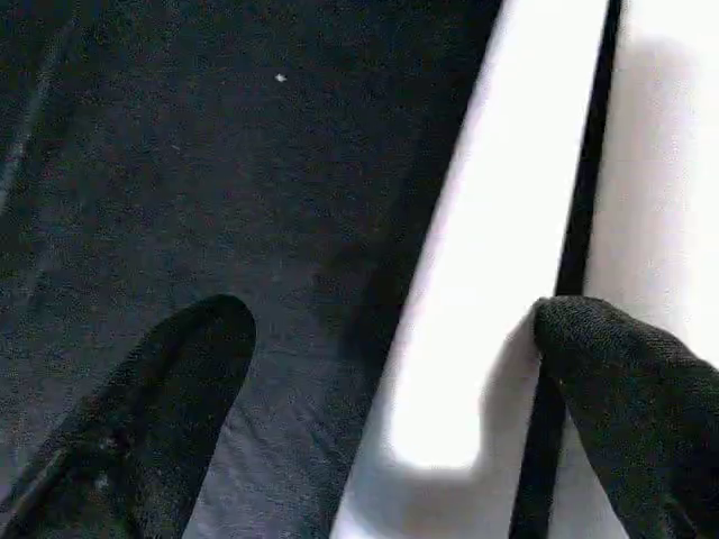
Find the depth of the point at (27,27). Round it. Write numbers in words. eighteen centimetres
